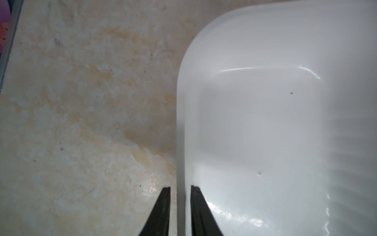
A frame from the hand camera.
What do the fingertips have to move, sideways, up/down and forward/back, to reach the storage box at column 265, row 123 (m)? Just the number. Count right and down and forward as positive.
(0.082, -0.024, 0.055)
